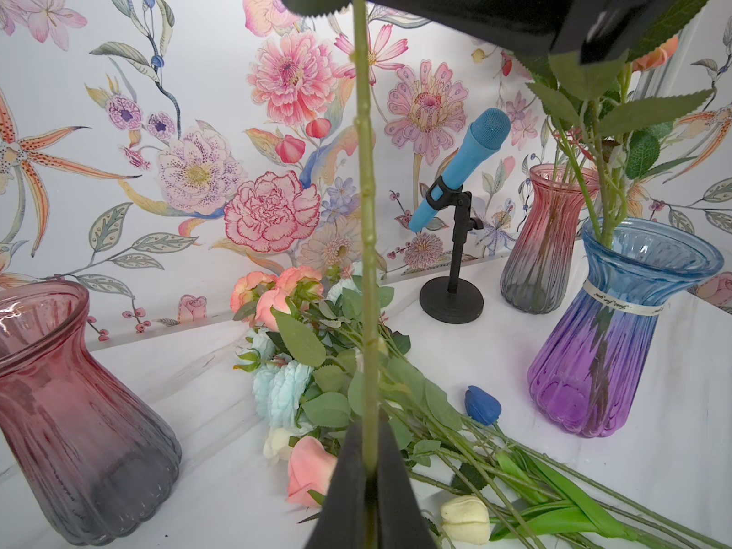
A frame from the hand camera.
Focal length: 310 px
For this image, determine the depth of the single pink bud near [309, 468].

0.289 m or so.

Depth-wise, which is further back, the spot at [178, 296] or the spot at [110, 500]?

The farther one is the spot at [178, 296].

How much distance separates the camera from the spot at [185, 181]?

That's 0.452 m.

